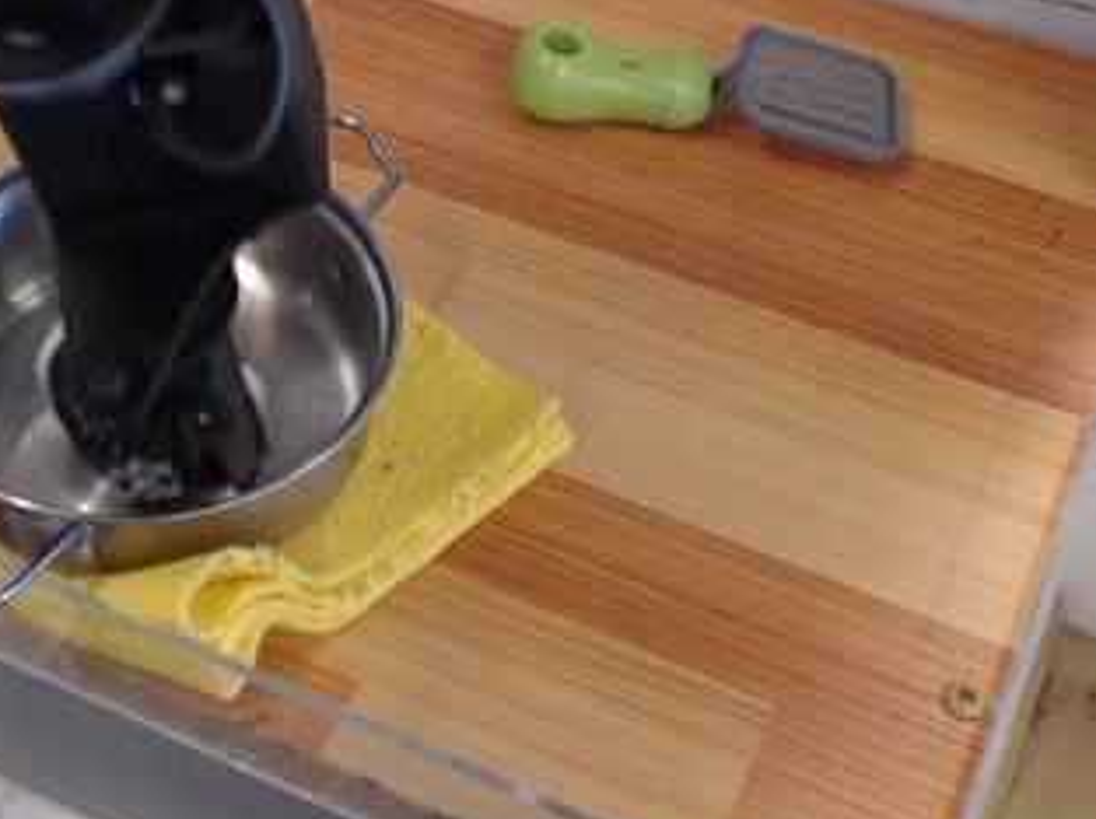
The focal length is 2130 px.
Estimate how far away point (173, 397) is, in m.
0.34
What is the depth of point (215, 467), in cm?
38.3
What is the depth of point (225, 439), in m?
0.35
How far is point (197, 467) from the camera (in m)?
0.38
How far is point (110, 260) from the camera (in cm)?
34.5
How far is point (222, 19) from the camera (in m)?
0.31
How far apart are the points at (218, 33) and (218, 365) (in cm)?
6.4
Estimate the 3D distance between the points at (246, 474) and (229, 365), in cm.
2.7
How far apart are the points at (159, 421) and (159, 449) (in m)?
0.005
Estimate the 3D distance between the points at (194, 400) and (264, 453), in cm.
3.9
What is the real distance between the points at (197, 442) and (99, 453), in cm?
1.7
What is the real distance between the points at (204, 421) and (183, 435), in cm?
0.6
